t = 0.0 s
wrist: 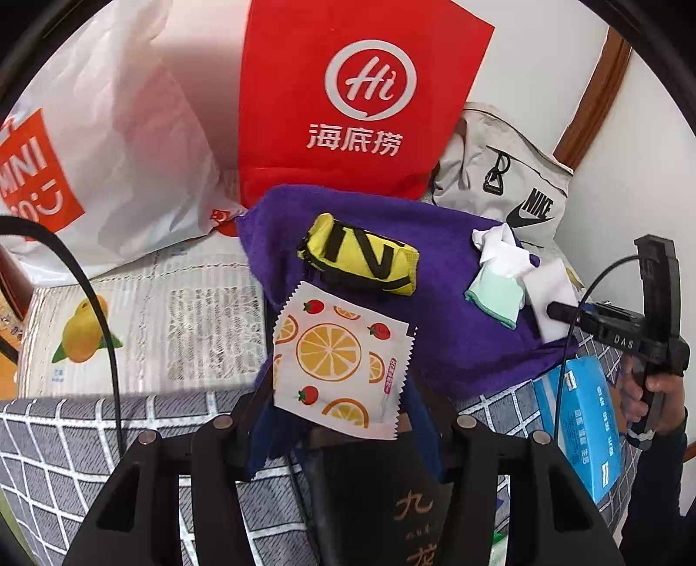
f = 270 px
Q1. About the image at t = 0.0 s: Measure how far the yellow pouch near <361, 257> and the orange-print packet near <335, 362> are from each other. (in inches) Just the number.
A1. 5.6

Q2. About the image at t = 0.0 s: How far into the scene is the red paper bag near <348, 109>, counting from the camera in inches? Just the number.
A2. 7.8

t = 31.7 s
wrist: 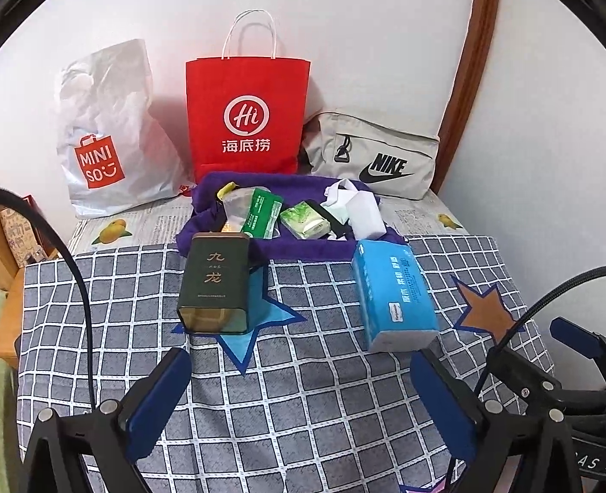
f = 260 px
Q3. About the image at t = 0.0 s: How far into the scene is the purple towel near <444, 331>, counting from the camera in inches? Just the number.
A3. 9.0

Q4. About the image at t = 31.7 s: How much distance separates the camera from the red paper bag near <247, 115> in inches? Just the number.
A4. 17.8

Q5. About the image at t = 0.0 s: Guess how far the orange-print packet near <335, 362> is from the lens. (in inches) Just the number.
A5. 4.1

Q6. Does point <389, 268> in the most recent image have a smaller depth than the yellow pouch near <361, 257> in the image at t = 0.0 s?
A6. No.

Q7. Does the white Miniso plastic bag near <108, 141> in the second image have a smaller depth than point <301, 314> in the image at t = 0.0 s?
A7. No.

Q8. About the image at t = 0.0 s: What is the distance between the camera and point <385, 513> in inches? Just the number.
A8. 3.6

